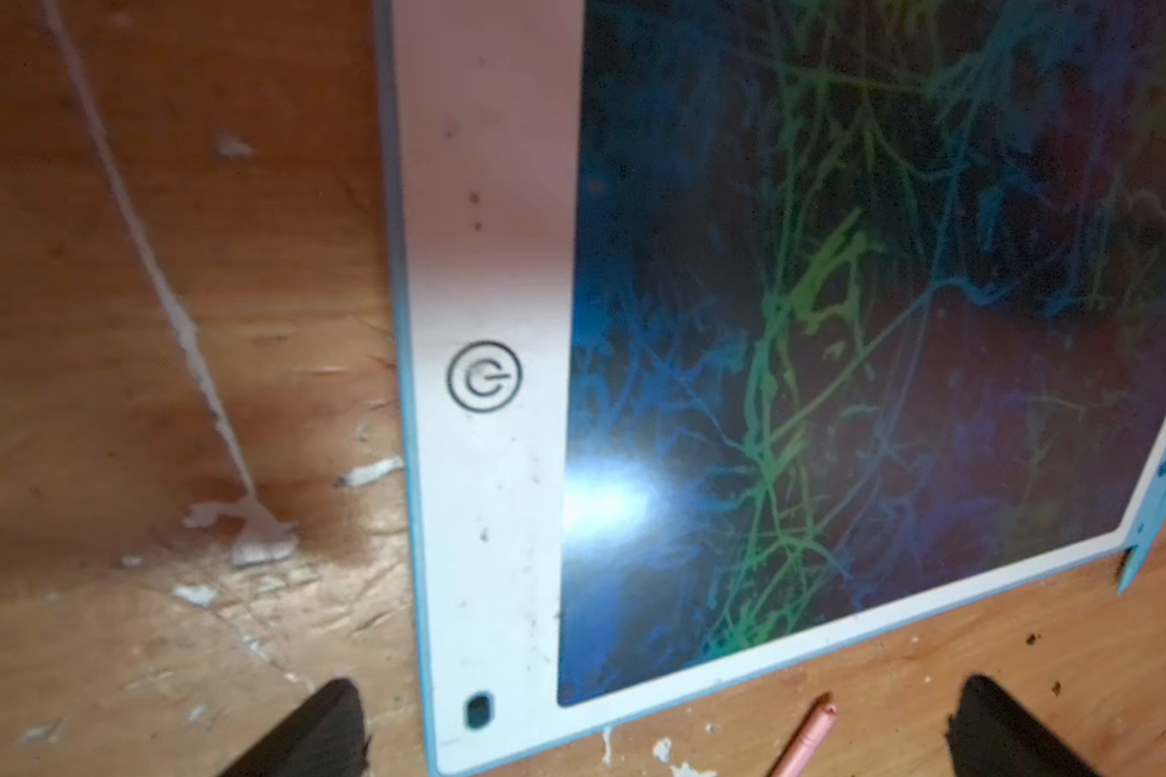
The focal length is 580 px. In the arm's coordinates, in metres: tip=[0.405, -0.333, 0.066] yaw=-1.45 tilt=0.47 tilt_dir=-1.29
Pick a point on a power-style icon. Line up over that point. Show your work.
Power-style icon: pixel (486, 380)
Going straight down, the gripper lands at: (575, 561)
Offset right in the image ≈ -0.015 m
Offset up in the image ≈ 0.043 m
Image right, in the arm's axes = (cos(yaw), sin(yaw)) = (cos(-1.45), sin(-1.45)) = (0.121, -0.993)
Image up, in the arm's axes = (-sin(yaw), cos(yaw)) = (0.993, 0.121)
Move = offset right * image right + offset up * image up = -0.015 * (0.121, -0.993) + 0.043 * (0.993, 0.121) = (0.041, 0.020) m
New position = tip + move = (0.405, -0.333) + (0.041, 0.020) = (0.446, -0.313) m
Length of the move = sqrt(0.041^2 + 0.020^2) = 0.046 m
Lined up before moving (within 0.02 m)? 0.046 >= 0.02, so no
